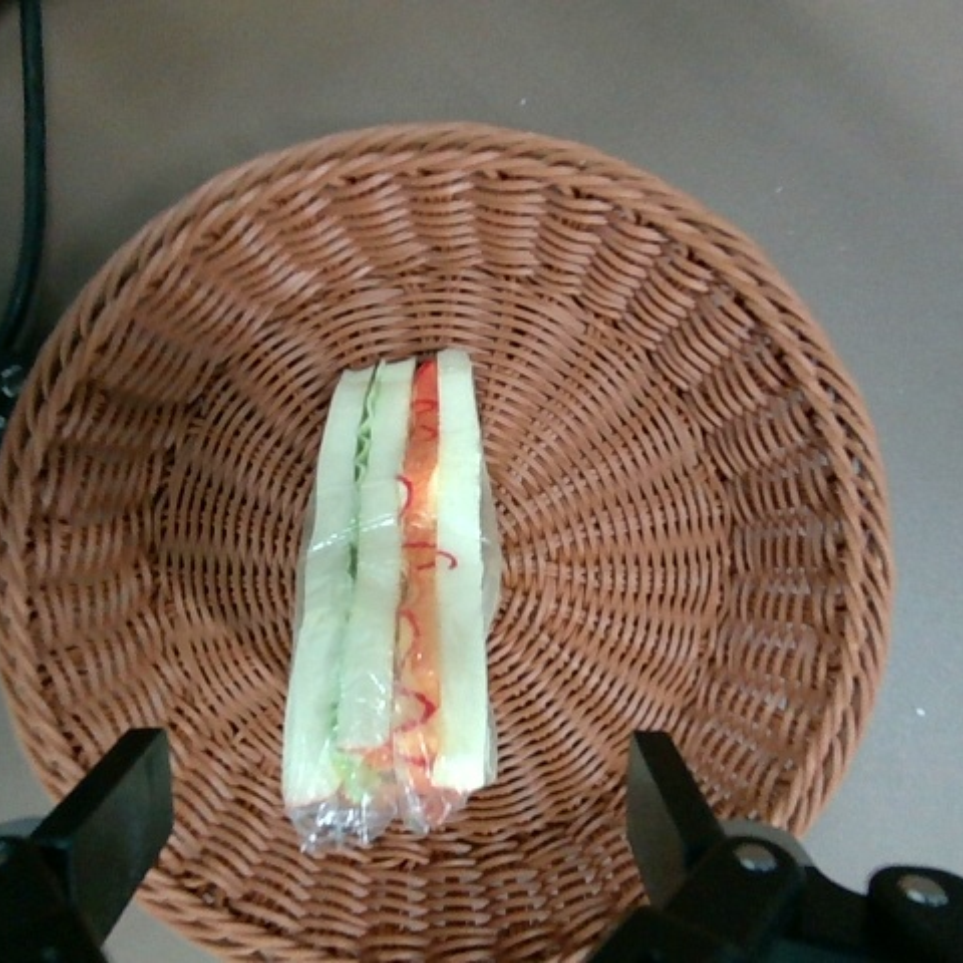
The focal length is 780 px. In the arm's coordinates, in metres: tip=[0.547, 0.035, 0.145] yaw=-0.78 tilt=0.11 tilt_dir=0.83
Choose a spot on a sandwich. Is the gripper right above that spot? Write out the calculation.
Sandwich: at (394, 602)
Spot straight below the gripper: (411, 707)
Gap right in the image ~ -0.006 m
Gap up in the image ~ 0.021 m
Image right, in the arm's axes = (cos(yaw), sin(yaw)) = (cos(-0.78), sin(-0.78)) = (0.711, -0.703)
Image up, in the arm's axes = (-sin(yaw), cos(yaw)) = (0.703, 0.711)
Move = gap right * image right + gap up * image up = -0.006 * (0.711, -0.703) + 0.021 * (0.703, 0.711) = (0.010, 0.019) m
Goal = tip + move = (0.547, 0.035) + (0.010, 0.019) = (0.557, 0.054) m
Distance to move = sqrt(0.010**2 + 0.019**2) = 0.021 m
Lined up (within 0.02 m)? 0.021 >= 0.02, so no
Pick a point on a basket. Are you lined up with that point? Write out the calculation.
Basket: at (697, 462)
Spot straight below the gripper: (411, 707)
Gap right in the image ~ 0.100 m
Gap up in the image ~ 0.055 m
Image right, in the arm's axes = (cos(yaw), sin(yaw)) = (cos(-0.78), sin(-0.78)) = (0.711, -0.703)
Image up, in the arm's axes = (-sin(yaw), cos(yaw)) = (0.703, 0.711)
Move = gap right * image right + gap up * image up = 0.100 * (0.711, -0.703) + 0.055 * (0.703, 0.711) = (0.110, -0.031) m
Goal = tip + move = (0.547, 0.035) + (0.110, -0.031) = (0.657, 0.004) m
Distance to move = sqrt(0.110**2 + (-0.031)**2) = 0.114 m
Lined up (within 0.02 m)? 0.114 >= 0.02, so no
